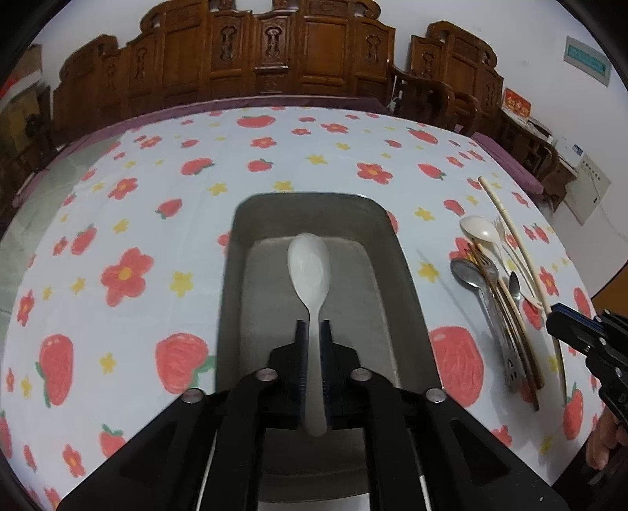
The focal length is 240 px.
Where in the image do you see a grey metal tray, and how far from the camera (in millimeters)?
[400, 275], 166 millimeters

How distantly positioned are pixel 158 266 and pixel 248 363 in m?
0.132

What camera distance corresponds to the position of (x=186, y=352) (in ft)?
0.522

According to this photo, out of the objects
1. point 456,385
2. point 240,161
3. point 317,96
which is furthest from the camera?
point 317,96

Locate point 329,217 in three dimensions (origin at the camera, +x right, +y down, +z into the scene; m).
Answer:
(0.015, -0.045, 0.215)

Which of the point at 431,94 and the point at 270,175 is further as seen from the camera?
the point at 431,94

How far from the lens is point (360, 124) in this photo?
454mm

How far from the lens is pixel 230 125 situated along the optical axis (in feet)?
1.321

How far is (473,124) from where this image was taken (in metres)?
0.588

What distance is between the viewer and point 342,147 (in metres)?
0.368

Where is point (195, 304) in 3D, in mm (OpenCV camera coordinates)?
(-99, 31, 184)

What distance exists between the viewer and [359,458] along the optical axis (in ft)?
0.411

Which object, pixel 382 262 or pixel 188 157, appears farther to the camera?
pixel 188 157

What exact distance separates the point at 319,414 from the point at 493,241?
284 mm

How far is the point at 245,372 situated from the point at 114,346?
126 mm

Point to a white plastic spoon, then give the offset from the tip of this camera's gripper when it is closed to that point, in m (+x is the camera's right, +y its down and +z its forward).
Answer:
(309, 267), offset (-0.003, -0.034, 0.063)

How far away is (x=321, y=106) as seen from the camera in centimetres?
82.0

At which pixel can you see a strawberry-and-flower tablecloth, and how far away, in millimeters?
(165, 165), 308 millimeters

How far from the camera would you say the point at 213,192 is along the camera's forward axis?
270mm
